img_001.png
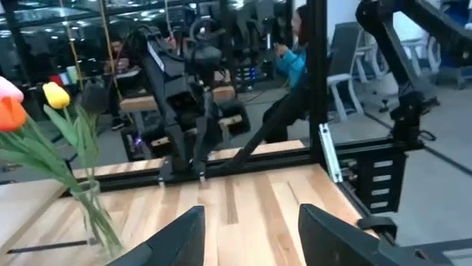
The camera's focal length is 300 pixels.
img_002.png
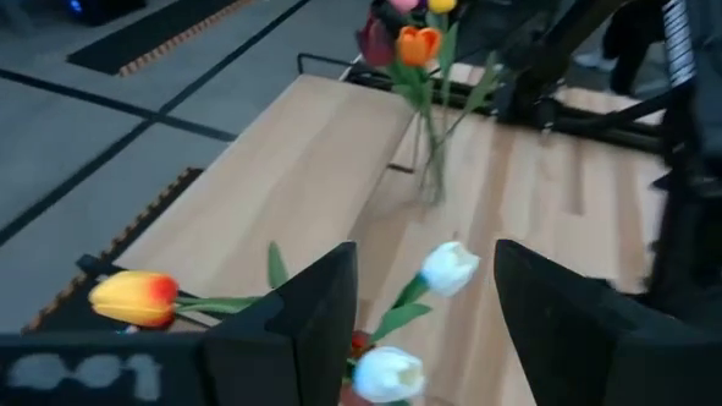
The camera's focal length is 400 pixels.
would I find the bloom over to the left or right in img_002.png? Left
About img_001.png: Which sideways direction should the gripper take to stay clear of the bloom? Right
